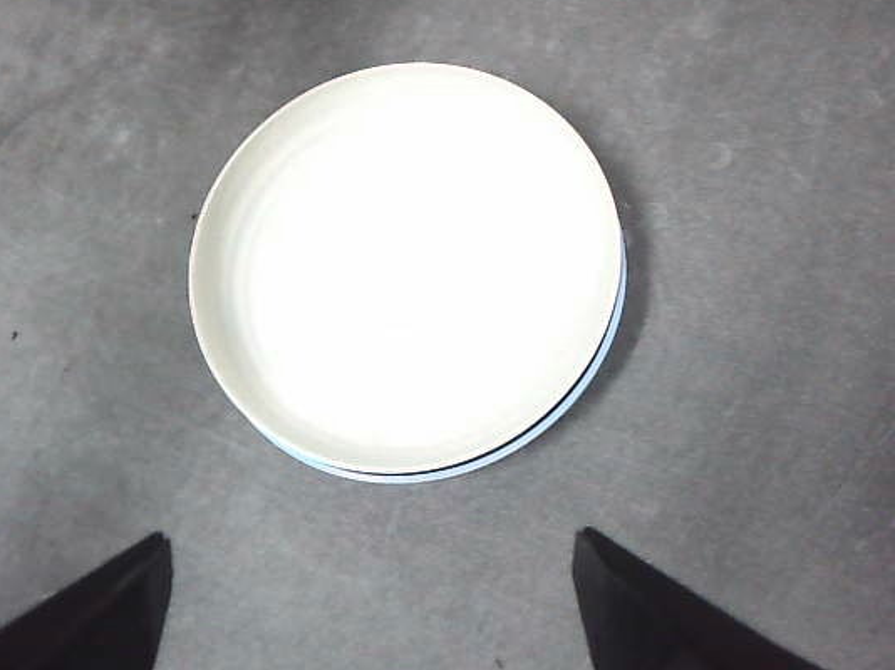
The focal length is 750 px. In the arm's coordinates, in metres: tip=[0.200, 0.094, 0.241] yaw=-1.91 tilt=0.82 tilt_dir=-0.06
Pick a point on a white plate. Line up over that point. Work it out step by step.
White plate: at (406, 268)
Where the gripper would land: (517, 646)
Offset right in the image: about -0.041 m
Offset up in the image: about 0.181 m
Image right, in the arm's axes = (cos(yaw), sin(yaw)) = (cos(-1.91), sin(-1.91)) = (-0.333, -0.943)
Image up, in the arm's axes = (-sin(yaw), cos(yaw)) = (0.943, -0.333)
Move = offset right * image right + offset up * image up = -0.041 * (-0.333, -0.943) + 0.181 * (0.943, -0.333) = (0.184, -0.022) m
New position = tip + move = (0.200, 0.094) + (0.184, -0.022) = (0.384, 0.072) m
Distance to move = sqrt(0.184^2 + (-0.022)^2) = 0.185 m
Lined up already (within 0.02 m)? 0.185 >= 0.02, so no
